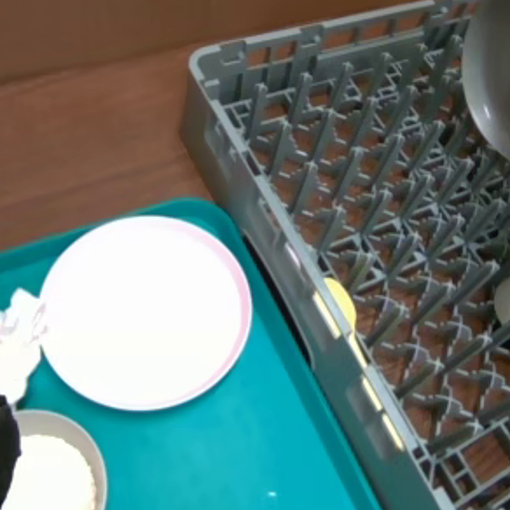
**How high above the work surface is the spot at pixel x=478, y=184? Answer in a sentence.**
The spot at pixel x=478, y=184 is 2.3 cm above the work surface.

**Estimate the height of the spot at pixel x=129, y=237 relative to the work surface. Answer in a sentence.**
Measured up from the work surface, the spot at pixel x=129, y=237 is at 1.5 cm.

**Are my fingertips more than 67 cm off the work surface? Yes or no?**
No.

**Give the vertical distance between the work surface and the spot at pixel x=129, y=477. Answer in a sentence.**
The spot at pixel x=129, y=477 is 0.0 cm above the work surface.

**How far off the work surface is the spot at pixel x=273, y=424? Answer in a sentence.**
Measured up from the work surface, the spot at pixel x=273, y=424 is at 0.0 cm.

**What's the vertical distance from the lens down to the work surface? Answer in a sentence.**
The camera is 50.5 cm above the work surface.

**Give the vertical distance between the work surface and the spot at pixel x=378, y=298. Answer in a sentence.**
The spot at pixel x=378, y=298 is 1.8 cm above the work surface.

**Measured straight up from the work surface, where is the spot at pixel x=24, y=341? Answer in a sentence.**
Relative to the work surface, the height of the spot at pixel x=24, y=341 is 3.3 cm.

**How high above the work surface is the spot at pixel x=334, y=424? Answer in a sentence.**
Measured up from the work surface, the spot at pixel x=334, y=424 is at 1.7 cm.

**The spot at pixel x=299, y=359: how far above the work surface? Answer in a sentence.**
Relative to the work surface, the height of the spot at pixel x=299, y=359 is 1.6 cm.

